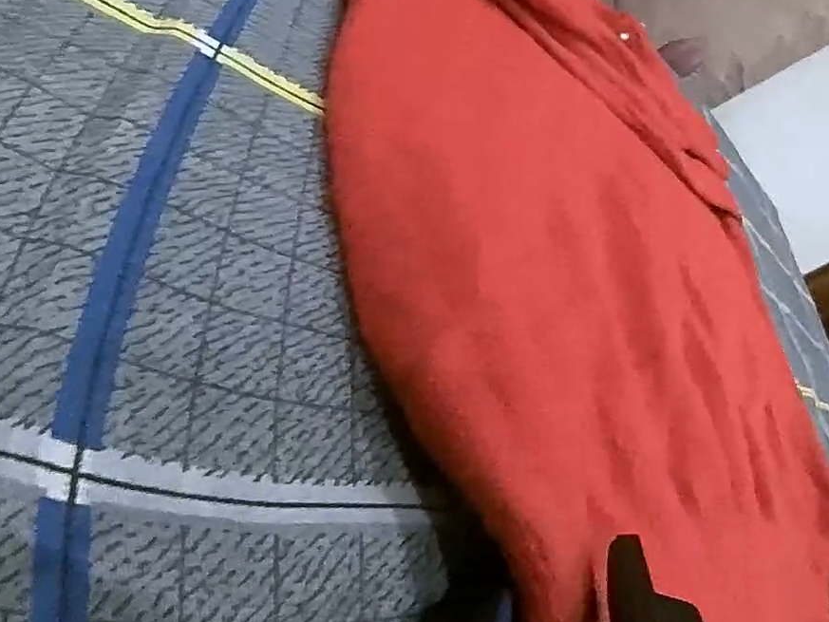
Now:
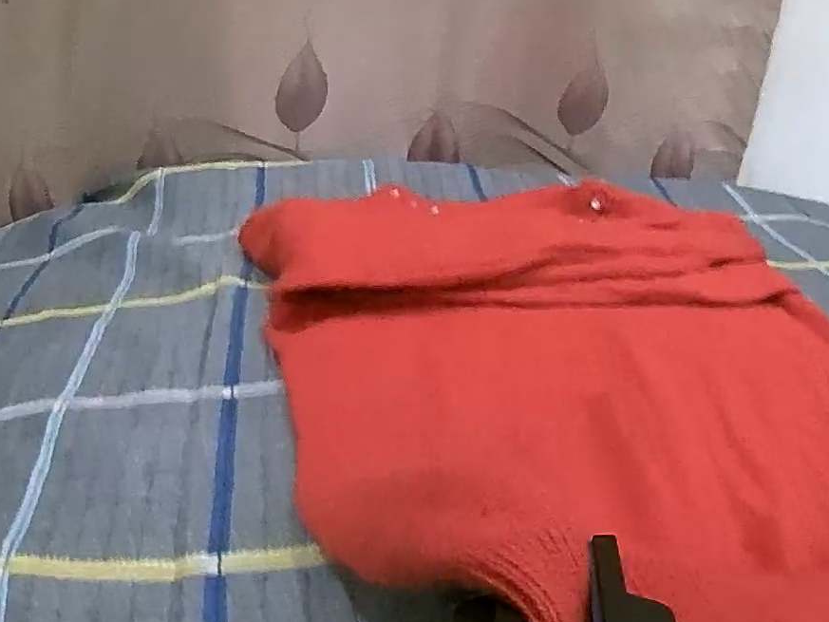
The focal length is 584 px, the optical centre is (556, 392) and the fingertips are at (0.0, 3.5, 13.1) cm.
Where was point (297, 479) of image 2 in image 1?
[334, 37]
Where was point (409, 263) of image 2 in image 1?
out of view
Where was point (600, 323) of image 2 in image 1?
[608, 123]
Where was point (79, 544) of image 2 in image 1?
out of view
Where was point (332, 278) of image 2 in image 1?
out of view
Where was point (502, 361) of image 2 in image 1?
[541, 87]
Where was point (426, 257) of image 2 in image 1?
out of view
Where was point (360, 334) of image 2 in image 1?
out of view
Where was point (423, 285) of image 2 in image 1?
out of view
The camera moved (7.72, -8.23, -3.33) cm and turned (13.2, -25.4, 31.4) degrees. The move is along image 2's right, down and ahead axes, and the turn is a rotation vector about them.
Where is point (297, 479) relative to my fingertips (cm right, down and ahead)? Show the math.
In image 1: (334, 37)
Lens distortion: too large to triangulate
Estimated depth ≈ 23.1 cm
Right of the camera ≈ -11.1 cm
Down from the camera ≈ 3.7 cm
Offset = (right, down, depth) − fingertips = (-11.1, 3.7, 23.1) − (0.0, 3.5, 13.1) = (-11.1, 0.2, 10.0) cm
Between the fingers? no
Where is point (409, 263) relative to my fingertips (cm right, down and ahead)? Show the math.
In image 1: out of view, so can't triangulate
Estimated depth ≈ 34.0 cm
Right of the camera ≈ -8.9 cm
Down from the camera ≈ -7.8 cm
Offset = (right, down, depth) − fingertips = (-8.9, -7.8, 34.0) − (0.0, 3.5, 13.1) = (-8.9, -11.3, 20.9) cm
Between the fingers? no
